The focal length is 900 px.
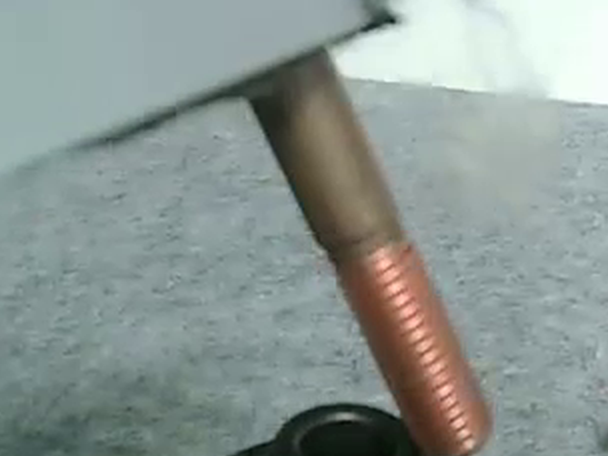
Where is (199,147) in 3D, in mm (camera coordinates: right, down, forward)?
(-56, -43, 496)

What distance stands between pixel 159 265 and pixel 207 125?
0.499 ft

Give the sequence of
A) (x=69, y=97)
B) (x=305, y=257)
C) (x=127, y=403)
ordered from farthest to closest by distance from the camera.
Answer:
(x=305, y=257)
(x=127, y=403)
(x=69, y=97)

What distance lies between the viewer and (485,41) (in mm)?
484

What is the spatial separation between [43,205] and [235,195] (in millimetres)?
93

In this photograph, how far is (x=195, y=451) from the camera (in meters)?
0.284

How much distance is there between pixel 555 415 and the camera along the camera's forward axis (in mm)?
279

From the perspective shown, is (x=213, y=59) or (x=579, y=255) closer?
(x=213, y=59)

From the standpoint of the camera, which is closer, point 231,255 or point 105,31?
point 105,31

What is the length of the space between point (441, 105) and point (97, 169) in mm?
190

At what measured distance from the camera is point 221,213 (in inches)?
16.74

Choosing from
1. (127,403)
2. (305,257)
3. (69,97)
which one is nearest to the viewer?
(69,97)

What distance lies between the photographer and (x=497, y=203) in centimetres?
40.6

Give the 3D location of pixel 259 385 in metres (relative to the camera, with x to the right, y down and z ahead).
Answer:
(-0.016, 0.054, 0.309)

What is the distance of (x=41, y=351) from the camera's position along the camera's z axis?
34.0 centimetres

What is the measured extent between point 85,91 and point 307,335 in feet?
0.879

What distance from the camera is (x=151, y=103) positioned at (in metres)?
0.074

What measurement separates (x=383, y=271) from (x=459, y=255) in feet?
0.879

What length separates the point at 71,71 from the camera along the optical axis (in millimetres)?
67

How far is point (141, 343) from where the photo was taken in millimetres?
338

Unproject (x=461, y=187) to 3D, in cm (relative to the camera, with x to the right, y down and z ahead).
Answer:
(7.4, -2.0, 42.4)

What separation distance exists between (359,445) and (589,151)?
356 millimetres

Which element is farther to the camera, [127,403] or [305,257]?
[305,257]
